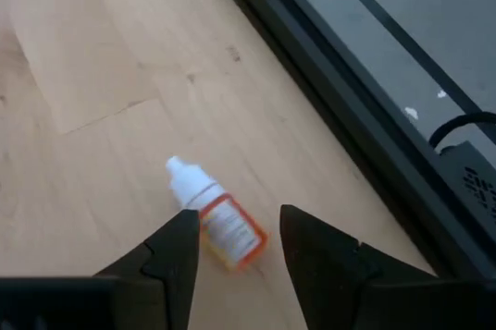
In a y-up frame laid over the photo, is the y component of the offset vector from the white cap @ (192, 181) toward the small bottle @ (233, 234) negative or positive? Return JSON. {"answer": "negative"}
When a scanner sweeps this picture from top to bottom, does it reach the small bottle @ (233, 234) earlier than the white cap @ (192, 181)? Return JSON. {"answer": "no"}
